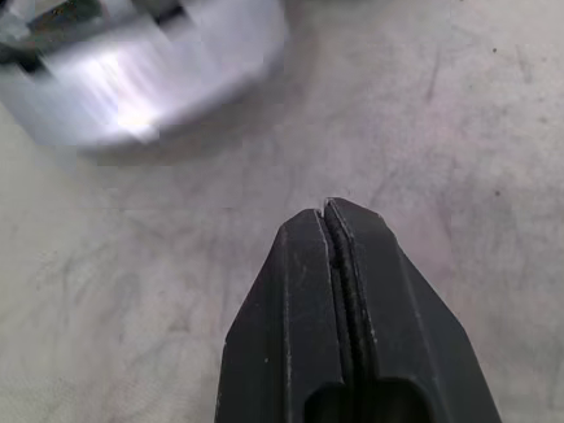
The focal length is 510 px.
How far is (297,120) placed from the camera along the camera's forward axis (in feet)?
0.50

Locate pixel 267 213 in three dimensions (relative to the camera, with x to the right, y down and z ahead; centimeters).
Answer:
(-0.4, 0.0, 13.6)

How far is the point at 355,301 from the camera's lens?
68 mm

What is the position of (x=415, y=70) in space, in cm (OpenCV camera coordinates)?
(4.2, -4.5, 16.0)

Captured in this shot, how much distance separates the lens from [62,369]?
11.7 cm

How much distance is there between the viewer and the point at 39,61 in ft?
0.41

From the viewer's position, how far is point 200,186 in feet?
0.46

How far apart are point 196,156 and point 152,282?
3.9cm

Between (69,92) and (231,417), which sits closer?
(231,417)

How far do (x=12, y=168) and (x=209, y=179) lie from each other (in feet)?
0.21

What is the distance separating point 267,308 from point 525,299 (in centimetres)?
7.6

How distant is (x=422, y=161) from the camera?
14.1 centimetres

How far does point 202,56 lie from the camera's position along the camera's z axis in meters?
0.13

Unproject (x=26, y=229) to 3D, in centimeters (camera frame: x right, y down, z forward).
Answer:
(-7.0, 0.5, 14.0)

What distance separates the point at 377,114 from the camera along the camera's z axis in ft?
0.50

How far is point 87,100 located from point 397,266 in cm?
9.3

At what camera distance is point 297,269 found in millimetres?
73

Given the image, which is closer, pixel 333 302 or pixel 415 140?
pixel 333 302

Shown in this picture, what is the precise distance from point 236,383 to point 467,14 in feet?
0.52

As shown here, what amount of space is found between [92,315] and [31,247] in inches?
1.13
